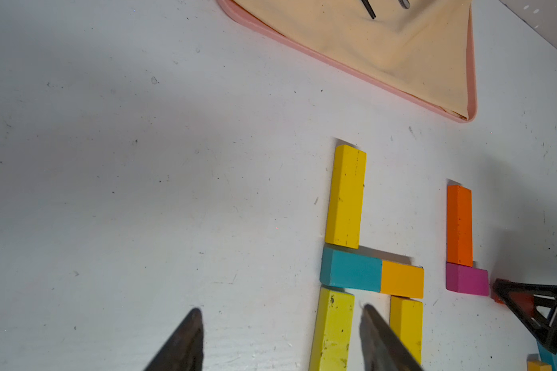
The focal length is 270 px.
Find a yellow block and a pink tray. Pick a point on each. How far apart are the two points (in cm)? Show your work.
Yellow block: at (327, 369), depth ~ 21.9 cm
Pink tray: at (234, 11), depth ~ 23.7 cm
Difference in the image plane ~ 29.3 cm
Depth difference = 23.7 - 21.9 = 1.8 cm
Total distance = sqrt(difference in the image plane**2 + depth difference**2) = sqrt(29.3**2 + 1.8**2) = 29.4 cm
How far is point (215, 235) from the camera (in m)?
0.210
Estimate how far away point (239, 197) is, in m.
0.223
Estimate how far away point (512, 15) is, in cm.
52.0
